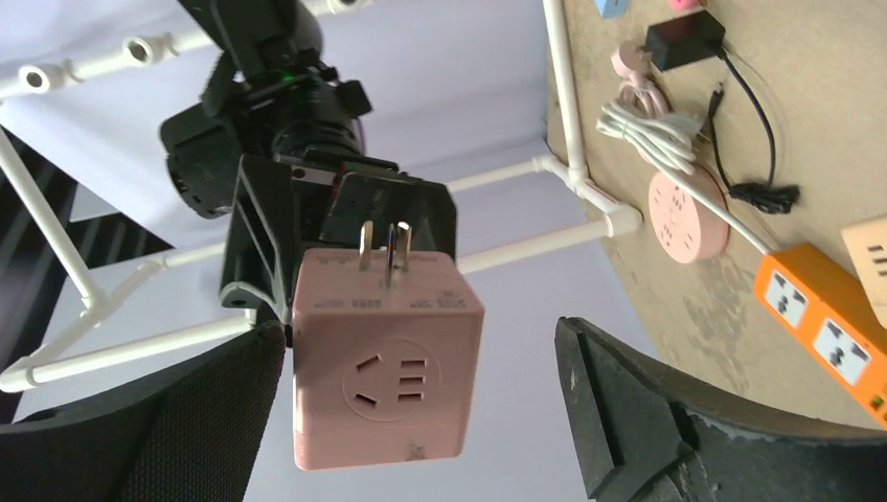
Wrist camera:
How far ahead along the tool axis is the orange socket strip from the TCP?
10.4 centimetres.
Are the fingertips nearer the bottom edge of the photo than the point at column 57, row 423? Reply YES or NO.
NO.
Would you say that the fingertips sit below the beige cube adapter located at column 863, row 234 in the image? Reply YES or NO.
YES.
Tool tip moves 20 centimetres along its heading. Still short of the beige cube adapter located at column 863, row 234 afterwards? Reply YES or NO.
NO.
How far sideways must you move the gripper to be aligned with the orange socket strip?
Right by 25.6 centimetres.
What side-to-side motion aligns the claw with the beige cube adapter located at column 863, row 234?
Right by 21.7 centimetres.
